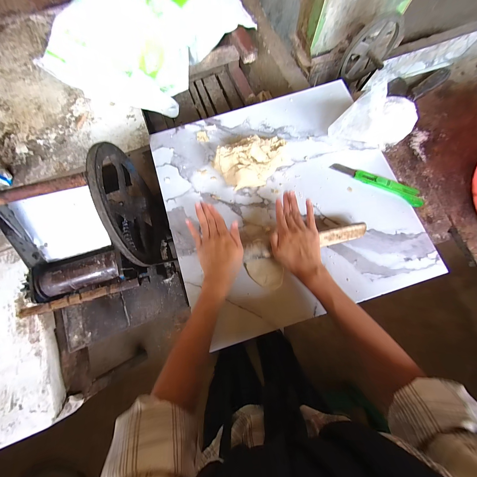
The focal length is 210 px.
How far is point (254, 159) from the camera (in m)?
0.406
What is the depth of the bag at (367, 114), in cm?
41.9
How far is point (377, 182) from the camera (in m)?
0.435
